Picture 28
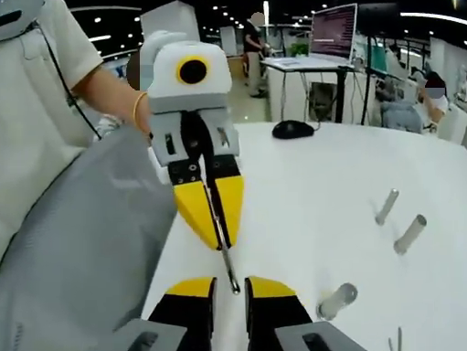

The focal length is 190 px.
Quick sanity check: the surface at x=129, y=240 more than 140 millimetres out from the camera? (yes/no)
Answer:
yes
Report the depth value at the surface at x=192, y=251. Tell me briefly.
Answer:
Depth: 245 millimetres.
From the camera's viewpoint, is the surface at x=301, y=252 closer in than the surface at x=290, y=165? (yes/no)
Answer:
yes
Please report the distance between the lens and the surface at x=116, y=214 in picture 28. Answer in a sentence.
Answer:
Its depth is about 233 millimetres.
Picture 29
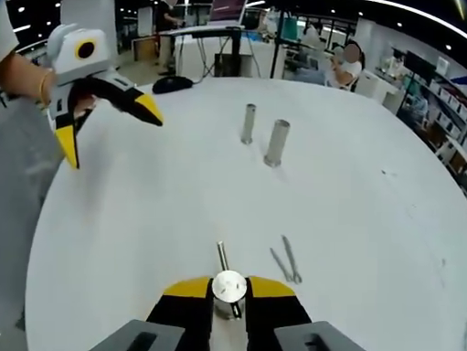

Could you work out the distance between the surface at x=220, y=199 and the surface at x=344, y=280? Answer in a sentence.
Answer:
I'd say 166 millimetres.
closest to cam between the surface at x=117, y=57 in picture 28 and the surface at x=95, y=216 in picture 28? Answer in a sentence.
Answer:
The surface at x=95, y=216 in picture 28 sits closer.
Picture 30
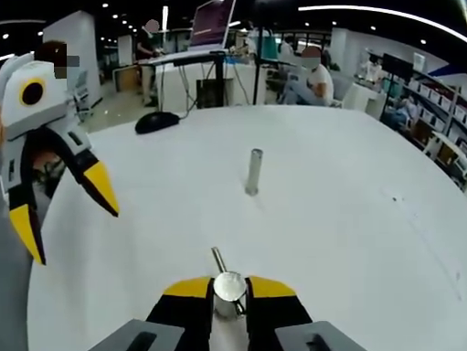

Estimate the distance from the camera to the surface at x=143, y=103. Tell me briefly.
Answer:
About 3180 millimetres from the camera.
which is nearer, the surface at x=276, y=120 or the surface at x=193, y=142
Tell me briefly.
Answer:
The surface at x=193, y=142, I think.
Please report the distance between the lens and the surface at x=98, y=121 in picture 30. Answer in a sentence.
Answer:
I'd estimate 2550 millimetres.
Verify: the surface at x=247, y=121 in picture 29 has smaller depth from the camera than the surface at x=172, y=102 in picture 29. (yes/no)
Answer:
yes
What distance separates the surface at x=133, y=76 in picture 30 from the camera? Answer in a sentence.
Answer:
The surface at x=133, y=76 in picture 30 sits about 3759 millimetres away.
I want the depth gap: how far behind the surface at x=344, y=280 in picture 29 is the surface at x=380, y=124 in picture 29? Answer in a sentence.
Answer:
It's 344 millimetres deeper.
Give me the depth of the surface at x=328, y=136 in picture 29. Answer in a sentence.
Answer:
I'd estimate 357 millimetres.
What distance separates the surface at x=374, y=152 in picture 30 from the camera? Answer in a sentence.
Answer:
The depth is 422 millimetres.
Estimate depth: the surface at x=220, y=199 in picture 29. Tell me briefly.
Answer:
219 millimetres.
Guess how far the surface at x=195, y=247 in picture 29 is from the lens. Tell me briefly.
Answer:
About 174 millimetres from the camera.
